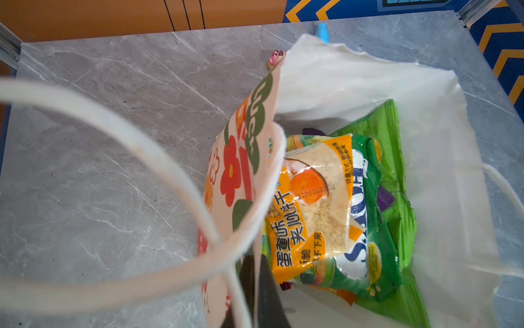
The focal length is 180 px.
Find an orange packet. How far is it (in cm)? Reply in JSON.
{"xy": [309, 199], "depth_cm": 13.2}
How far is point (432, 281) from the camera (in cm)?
13.1
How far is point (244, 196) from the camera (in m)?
0.100
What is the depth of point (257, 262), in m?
0.085
